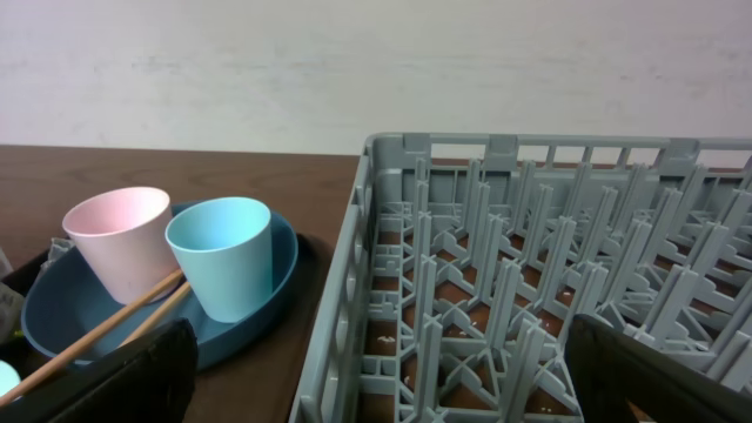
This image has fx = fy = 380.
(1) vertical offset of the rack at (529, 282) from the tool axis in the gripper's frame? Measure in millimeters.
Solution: down: 129 mm
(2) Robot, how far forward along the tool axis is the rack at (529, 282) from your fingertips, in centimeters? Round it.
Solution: about 21 cm
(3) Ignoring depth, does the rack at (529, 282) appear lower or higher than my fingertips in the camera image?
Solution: higher
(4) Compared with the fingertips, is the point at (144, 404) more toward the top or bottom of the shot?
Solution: bottom
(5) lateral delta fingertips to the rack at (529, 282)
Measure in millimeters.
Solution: right: 139 mm
